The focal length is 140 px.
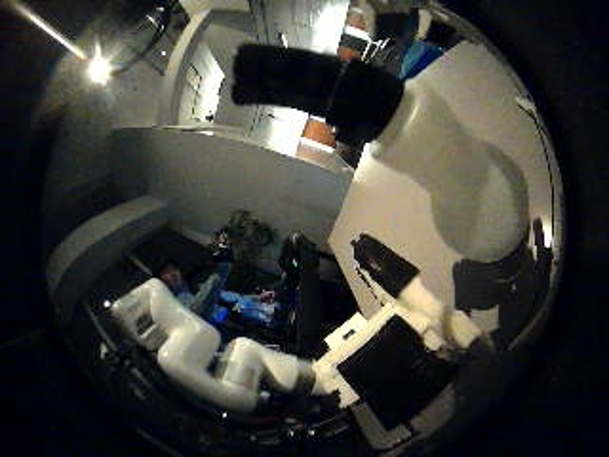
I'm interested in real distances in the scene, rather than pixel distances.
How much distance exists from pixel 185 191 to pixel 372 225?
2.83 m

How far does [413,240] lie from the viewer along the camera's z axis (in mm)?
242

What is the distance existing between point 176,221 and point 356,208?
136.56 inches

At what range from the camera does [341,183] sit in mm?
1728

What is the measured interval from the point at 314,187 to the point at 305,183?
12.9 cm

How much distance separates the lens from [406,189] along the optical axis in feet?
1.02

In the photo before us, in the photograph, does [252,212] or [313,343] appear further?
[252,212]

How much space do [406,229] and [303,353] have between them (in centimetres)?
40.4

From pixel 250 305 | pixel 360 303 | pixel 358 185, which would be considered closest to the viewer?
pixel 360 303

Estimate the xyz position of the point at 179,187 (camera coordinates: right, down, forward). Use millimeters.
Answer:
(-2171, -671, 2013)

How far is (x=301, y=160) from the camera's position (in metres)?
1.65

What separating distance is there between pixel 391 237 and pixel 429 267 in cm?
14.0

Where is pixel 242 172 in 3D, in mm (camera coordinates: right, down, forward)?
(-801, -709, 1778)

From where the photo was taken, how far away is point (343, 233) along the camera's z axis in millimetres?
646

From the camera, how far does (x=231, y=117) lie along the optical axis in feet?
10.39

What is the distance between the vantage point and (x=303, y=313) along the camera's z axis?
1.540 ft

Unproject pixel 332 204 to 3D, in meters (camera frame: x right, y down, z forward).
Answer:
(0.386, -0.274, 1.873)

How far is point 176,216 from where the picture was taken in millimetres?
2363

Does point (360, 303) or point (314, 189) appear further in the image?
point (314, 189)

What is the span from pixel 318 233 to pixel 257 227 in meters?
0.93

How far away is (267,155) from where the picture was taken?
1647mm

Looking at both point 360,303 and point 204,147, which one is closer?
point 360,303

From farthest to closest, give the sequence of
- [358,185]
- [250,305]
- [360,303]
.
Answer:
1. [250,305]
2. [358,185]
3. [360,303]
